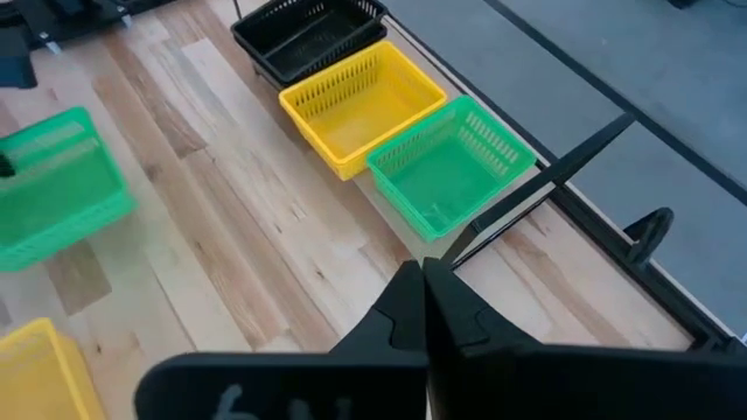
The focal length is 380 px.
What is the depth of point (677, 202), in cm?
154.8
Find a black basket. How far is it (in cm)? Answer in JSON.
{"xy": [299, 34], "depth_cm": 51.5}
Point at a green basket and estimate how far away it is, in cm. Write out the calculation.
Pixel: (455, 159)
Opposite edges: (415, 125), (483, 203)
Size in pixels = √((483 − 415)² + (203 − 125)²) = 103 px
True size ≈ 12.3 cm
Distance = focal length × true size / size in pixels = 380 × 12.3 / 103 = 45.4 cm
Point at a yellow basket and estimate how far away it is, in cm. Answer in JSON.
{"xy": [351, 106], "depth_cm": 49.0}
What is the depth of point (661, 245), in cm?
145.0
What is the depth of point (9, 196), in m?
0.394
